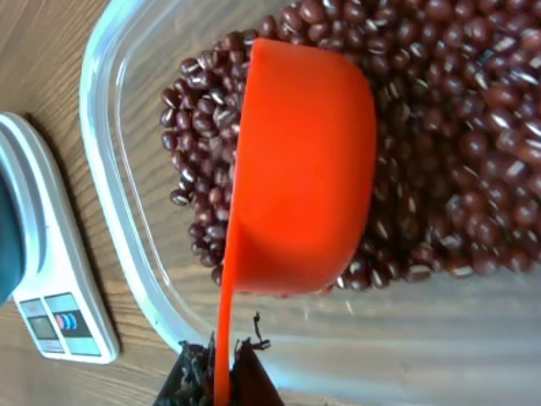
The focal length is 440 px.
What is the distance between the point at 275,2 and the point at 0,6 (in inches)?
11.54

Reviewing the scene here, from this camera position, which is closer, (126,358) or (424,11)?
(424,11)

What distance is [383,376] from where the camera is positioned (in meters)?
0.183

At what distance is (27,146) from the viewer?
12.36 inches

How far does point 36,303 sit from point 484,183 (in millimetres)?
381

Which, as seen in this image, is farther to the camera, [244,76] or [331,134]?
[244,76]

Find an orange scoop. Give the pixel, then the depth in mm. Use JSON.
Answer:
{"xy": [303, 169], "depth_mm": 97}

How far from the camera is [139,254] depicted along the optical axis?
28.3 centimetres

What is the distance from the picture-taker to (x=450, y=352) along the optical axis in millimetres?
162

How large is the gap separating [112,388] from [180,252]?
18.4cm

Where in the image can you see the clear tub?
(105, 169)

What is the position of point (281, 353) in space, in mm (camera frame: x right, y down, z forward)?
(5, 74, 219)

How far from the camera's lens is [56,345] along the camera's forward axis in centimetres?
38.0

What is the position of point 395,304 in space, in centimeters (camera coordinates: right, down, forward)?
(4.7, 3.9, 17.3)

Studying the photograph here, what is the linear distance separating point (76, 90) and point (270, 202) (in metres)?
0.251

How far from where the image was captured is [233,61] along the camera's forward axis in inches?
5.47

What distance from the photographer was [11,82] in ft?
1.195

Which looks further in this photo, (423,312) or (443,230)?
(423,312)

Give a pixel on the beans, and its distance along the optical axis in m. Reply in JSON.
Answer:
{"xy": [481, 127], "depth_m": 0.118}

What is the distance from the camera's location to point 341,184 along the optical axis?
99 millimetres
